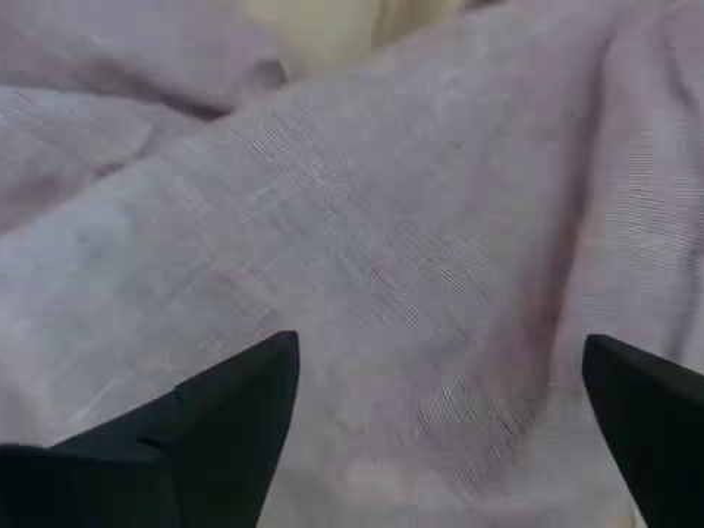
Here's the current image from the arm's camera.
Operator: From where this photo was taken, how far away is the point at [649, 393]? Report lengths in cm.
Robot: About 7.6 cm.
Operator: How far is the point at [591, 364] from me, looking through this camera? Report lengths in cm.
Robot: I'd say 9.6 cm.
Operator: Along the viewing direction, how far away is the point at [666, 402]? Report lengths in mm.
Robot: I'd estimate 72 mm.
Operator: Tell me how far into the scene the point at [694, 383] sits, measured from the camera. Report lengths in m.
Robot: 0.072 m, roughly.
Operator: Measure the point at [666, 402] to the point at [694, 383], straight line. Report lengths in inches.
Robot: Approximately 0.2 in.
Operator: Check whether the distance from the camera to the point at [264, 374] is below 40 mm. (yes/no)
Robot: No
